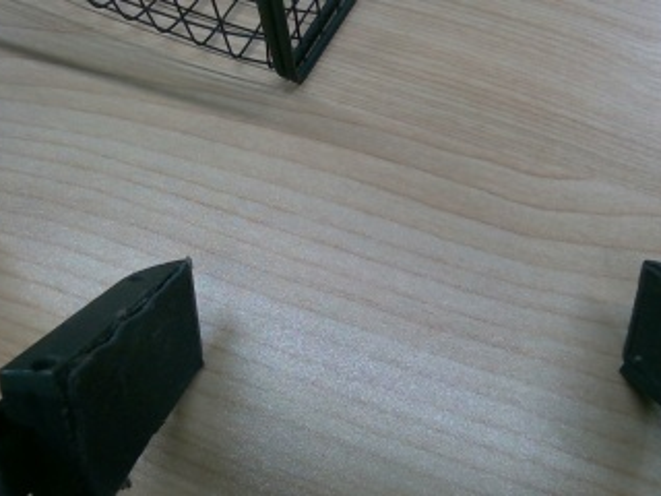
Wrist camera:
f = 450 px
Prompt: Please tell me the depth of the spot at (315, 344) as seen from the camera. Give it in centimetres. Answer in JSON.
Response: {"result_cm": 9.9}

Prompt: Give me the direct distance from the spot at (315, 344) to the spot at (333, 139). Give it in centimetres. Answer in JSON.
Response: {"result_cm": 5.7}

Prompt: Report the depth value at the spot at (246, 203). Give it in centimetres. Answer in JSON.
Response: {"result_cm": 11.7}

